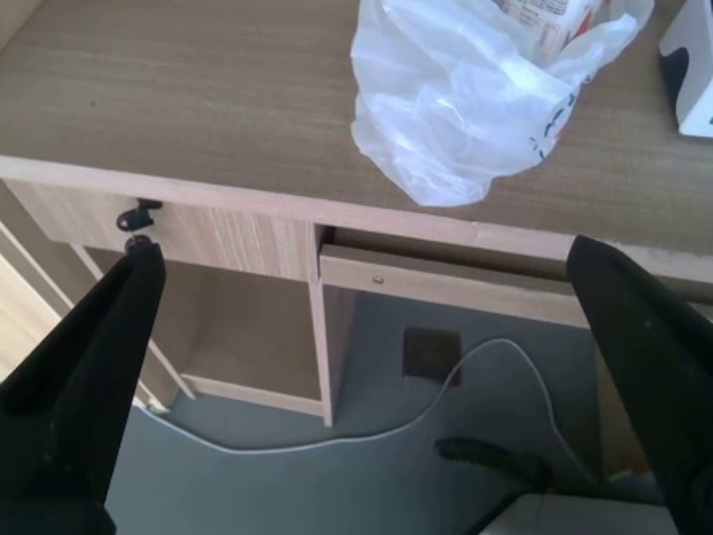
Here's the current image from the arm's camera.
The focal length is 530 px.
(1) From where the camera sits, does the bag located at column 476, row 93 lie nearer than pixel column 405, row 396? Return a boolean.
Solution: True
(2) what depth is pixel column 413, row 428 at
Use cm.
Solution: 97
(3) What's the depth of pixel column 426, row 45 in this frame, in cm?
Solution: 32
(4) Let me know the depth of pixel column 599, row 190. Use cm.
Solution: 39
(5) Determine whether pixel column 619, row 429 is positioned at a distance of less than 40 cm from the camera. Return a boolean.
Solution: False
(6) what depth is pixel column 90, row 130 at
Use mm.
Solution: 406
